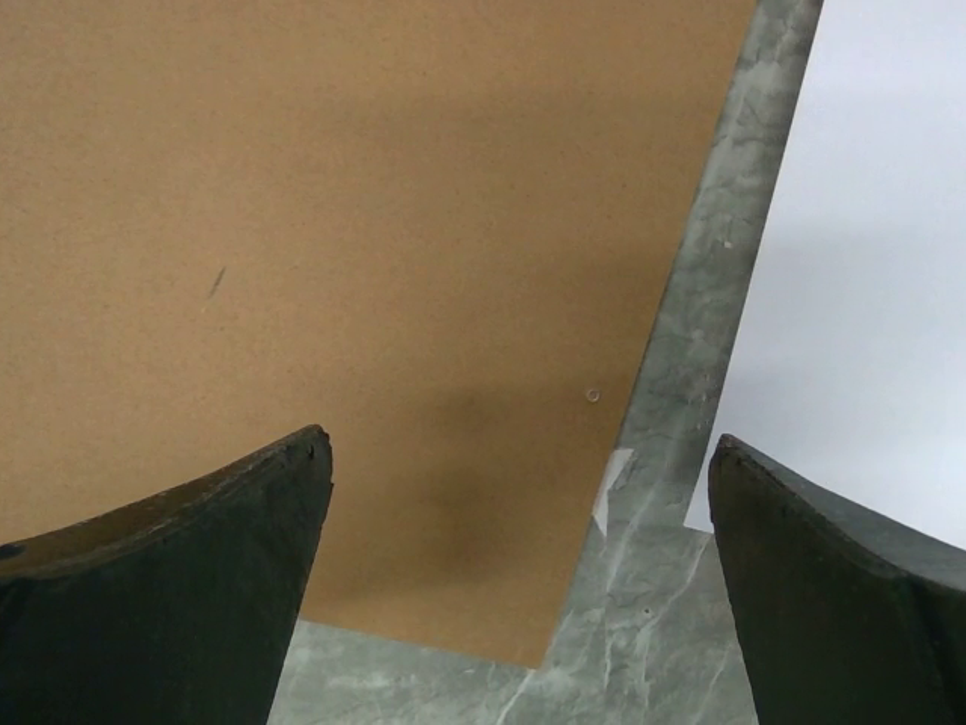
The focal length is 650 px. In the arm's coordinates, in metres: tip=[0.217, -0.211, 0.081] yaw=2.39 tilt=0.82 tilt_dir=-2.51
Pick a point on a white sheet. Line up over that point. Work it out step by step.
White sheet: pixel (959, 376)
Spot straight below the gripper: (488, 401)
Error right in the picture: about 0.178 m
Error up in the picture: about 0.007 m
Picture right, in the arm's axes = (cos(yaw), sin(yaw)) = (cos(2.39), sin(2.39)) = (-0.731, 0.683)
Picture up, in the arm's axes = (-sin(yaw), cos(yaw)) = (-0.683, -0.731)
Move = error right * picture right + error up * picture up = 0.178 * (-0.731, 0.683) + 0.007 * (-0.683, -0.731) = (-0.135, 0.116) m
Goal = tip + move = (0.217, -0.211) + (-0.135, 0.116) = (0.082, -0.095) m
Length of the move = sqrt((-0.135)^2 + 0.116^2) = 0.178 m
Lined up before moving (within 0.02 m)? 0.178 >= 0.02, so no
